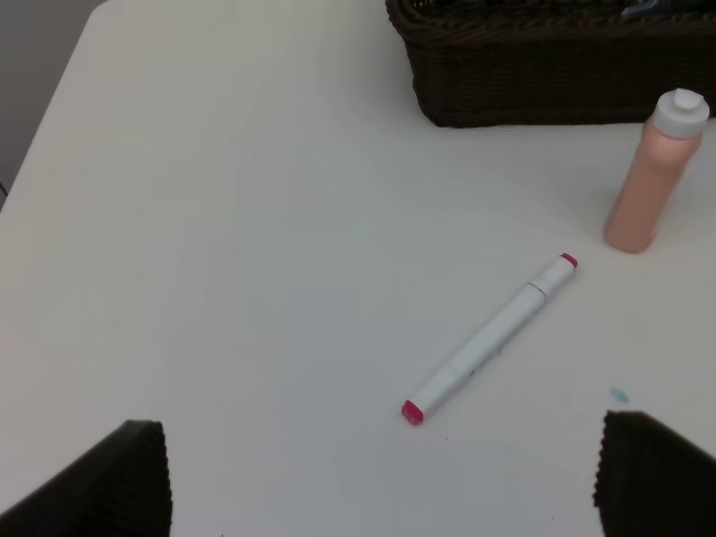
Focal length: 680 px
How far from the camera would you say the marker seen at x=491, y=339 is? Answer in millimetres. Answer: 384 mm, roughly.
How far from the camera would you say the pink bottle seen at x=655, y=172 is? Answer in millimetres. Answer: 373 mm, roughly.
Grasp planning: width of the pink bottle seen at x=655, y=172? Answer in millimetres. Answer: 27 mm wide.
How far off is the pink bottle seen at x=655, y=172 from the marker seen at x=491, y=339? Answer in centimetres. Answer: It comes to 12.7 cm.
